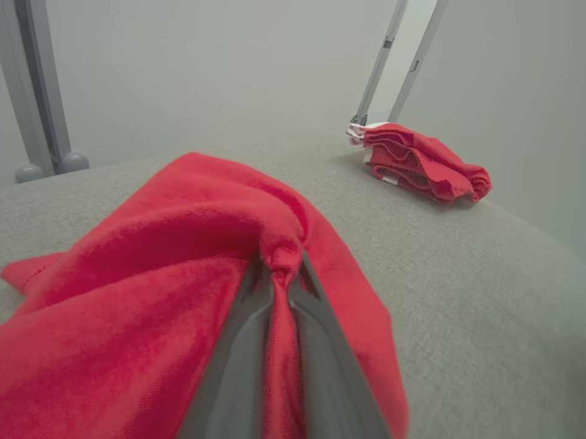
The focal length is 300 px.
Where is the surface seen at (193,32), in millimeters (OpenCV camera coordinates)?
(-189, -357, 570)

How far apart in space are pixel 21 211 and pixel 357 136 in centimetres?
32.3

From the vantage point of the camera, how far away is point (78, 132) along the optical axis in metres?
0.51

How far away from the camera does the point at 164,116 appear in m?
0.62

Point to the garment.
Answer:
(152, 274)

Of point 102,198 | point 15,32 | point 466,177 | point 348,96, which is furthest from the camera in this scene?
point 348,96

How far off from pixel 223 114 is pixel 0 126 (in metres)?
0.42

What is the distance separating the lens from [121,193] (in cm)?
25.1

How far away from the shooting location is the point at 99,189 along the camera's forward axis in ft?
0.82

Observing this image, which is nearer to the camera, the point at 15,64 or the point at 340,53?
the point at 15,64

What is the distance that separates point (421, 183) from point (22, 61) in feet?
1.85

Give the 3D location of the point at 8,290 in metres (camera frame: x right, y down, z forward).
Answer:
(-0.159, 0.040, 0.156)

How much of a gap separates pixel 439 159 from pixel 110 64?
0.53 m

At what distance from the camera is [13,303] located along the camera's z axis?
0.15 meters

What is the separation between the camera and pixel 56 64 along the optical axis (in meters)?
0.44

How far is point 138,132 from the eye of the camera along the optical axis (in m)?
0.59

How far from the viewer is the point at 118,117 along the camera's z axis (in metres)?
0.55

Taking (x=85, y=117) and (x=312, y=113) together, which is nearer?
(x=85, y=117)
